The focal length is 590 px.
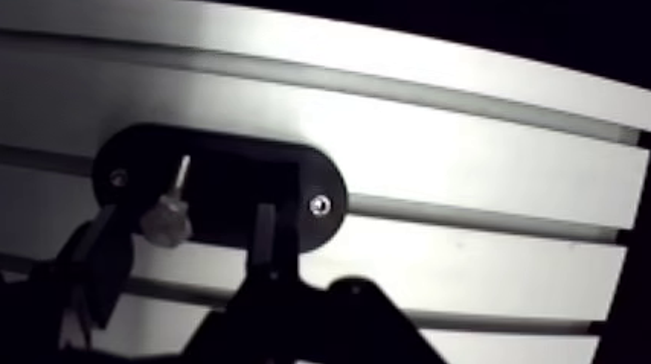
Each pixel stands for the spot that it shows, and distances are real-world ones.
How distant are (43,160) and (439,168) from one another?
0.561 feet

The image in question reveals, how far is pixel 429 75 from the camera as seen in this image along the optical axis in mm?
238

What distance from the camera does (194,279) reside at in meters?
0.245

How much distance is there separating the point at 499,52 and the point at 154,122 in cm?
14.8

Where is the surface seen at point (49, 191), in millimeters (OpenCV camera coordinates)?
(-118, 4, 231)

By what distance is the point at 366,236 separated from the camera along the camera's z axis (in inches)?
9.82

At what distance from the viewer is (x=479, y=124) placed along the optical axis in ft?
0.804

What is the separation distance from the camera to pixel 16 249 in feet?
0.766

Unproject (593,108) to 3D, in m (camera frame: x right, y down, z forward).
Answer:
(0.125, -0.033, 0.250)

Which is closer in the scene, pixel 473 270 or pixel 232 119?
pixel 232 119

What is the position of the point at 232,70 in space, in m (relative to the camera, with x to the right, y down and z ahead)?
(-0.038, -0.045, 0.234)

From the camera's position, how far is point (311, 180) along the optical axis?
0.229m

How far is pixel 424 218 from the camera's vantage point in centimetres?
25.7

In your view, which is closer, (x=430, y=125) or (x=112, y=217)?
(x=112, y=217)

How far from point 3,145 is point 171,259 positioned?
0.297 feet

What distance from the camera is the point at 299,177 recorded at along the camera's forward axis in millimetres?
227

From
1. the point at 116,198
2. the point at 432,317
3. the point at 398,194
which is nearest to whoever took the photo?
the point at 116,198

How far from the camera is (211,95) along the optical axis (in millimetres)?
230

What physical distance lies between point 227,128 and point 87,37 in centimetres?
7.0

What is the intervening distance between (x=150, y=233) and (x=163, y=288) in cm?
7.4

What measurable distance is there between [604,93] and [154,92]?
0.201 m

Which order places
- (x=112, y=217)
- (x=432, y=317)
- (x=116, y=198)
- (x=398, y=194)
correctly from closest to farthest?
(x=112, y=217) → (x=116, y=198) → (x=398, y=194) → (x=432, y=317)

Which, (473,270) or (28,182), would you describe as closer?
(28,182)
